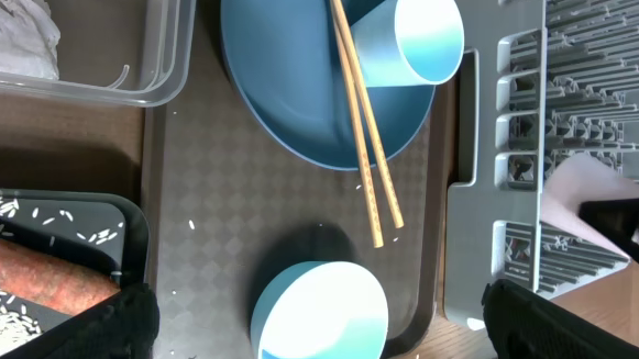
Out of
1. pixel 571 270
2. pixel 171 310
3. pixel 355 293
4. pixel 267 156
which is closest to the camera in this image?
pixel 171 310

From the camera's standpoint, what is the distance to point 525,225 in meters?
0.35

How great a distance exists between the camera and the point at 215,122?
267 millimetres

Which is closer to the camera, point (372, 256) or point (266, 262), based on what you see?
point (266, 262)

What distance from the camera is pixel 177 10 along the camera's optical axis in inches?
6.72

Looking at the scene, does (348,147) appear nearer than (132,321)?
No

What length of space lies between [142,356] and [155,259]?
0.575ft

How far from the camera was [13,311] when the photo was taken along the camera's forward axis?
0.21 metres

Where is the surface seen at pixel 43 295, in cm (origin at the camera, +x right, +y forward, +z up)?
(-15.6, 20.1, -6.6)

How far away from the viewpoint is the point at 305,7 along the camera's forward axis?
0.30 meters

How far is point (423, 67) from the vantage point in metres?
0.29

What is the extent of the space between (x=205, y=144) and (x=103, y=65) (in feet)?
0.27

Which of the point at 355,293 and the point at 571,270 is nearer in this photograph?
the point at 355,293

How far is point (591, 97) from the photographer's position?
54.2 centimetres

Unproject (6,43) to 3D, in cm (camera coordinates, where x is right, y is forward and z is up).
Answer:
(-14.9, 16.7, 6.5)

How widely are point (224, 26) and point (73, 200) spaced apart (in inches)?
5.69

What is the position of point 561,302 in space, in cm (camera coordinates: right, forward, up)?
(39.9, 58.8, -20.3)

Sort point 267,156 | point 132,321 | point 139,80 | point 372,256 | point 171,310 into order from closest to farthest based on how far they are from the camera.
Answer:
point 132,321 → point 139,80 → point 171,310 → point 267,156 → point 372,256

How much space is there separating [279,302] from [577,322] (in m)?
0.21

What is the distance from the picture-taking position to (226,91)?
27.0 centimetres

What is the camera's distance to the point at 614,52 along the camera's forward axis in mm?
560

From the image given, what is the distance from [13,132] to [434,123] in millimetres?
362

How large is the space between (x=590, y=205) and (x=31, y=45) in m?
0.42
